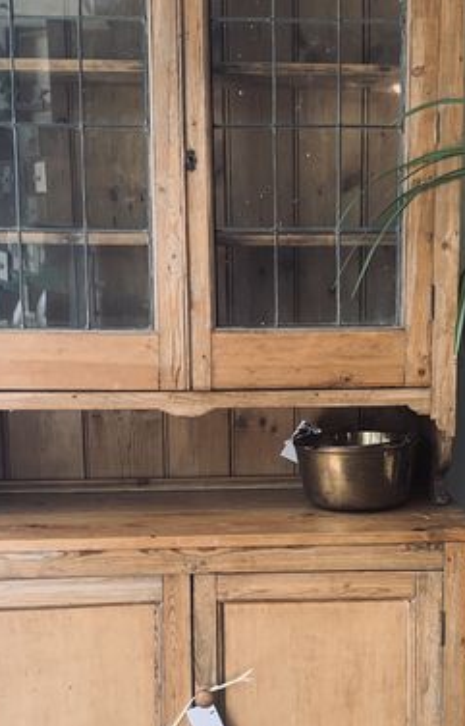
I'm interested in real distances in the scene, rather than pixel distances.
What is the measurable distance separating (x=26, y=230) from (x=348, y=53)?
61 cm

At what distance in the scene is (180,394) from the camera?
1697 millimetres

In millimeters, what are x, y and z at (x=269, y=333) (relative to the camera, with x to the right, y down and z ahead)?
(62, -48, 1711)

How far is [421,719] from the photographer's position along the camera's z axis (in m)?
1.68

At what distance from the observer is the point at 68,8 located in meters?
1.69

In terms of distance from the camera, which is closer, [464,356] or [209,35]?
[209,35]

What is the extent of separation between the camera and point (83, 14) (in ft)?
5.55

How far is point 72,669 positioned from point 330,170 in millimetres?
940

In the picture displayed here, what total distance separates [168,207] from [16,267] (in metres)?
0.27

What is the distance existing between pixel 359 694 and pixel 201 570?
1.14ft

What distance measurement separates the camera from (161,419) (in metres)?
1.98

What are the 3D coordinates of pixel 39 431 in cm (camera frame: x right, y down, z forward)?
(-37, 13, 197)

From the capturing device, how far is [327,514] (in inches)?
69.4

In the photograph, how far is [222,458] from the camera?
6.54 feet

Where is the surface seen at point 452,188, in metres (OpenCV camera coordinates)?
(0.36, -0.29, 1.70)

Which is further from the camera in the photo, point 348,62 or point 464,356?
point 464,356

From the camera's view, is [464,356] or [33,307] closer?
[33,307]

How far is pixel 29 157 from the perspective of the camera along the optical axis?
67.1 inches

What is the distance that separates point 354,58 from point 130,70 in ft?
1.21

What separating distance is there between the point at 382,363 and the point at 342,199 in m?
0.29

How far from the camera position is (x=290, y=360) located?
1707 mm
